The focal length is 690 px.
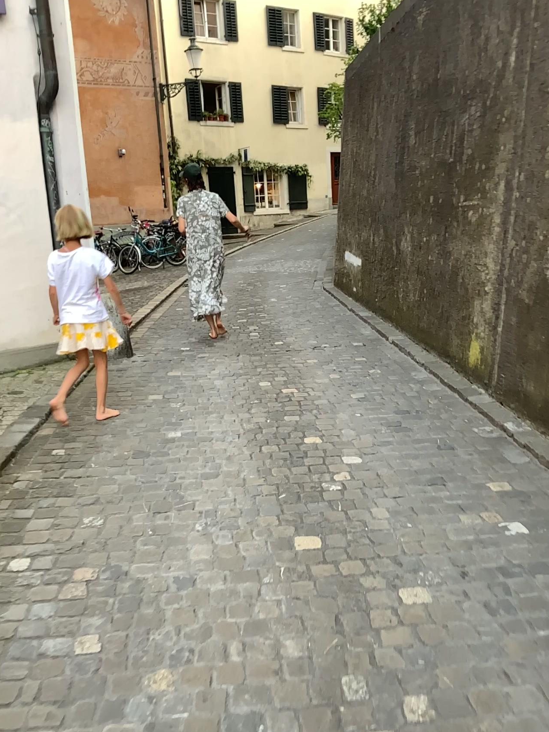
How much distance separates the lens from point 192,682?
2.00 meters

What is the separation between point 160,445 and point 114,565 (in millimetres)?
1237

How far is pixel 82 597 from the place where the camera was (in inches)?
94.8

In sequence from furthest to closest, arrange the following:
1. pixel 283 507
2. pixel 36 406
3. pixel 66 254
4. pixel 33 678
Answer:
pixel 36 406 → pixel 66 254 → pixel 283 507 → pixel 33 678

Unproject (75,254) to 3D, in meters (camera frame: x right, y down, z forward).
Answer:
(-1.16, -0.65, 4.05)

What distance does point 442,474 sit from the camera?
3379 mm

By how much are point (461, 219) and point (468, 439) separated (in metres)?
1.85

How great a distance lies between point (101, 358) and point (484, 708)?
297 centimetres

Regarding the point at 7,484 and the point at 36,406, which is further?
the point at 36,406

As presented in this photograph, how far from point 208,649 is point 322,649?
0.35 meters

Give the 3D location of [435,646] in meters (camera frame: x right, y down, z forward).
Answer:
(0.50, 0.87, 2.13)

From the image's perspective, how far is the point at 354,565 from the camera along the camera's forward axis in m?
2.58

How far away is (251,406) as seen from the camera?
4423 mm

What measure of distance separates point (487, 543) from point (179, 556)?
3.97ft

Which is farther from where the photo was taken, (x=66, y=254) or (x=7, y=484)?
(x=66, y=254)

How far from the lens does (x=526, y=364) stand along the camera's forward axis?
400 cm

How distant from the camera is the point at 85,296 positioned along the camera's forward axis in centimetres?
408

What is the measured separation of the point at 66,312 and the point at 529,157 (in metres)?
2.82

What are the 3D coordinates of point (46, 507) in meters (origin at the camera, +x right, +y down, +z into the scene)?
(-1.02, 0.63, 3.08)

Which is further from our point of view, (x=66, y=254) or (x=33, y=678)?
(x=66, y=254)

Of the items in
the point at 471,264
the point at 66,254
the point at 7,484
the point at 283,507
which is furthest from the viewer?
the point at 471,264

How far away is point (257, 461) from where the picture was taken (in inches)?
141

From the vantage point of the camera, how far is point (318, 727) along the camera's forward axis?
71.6 inches
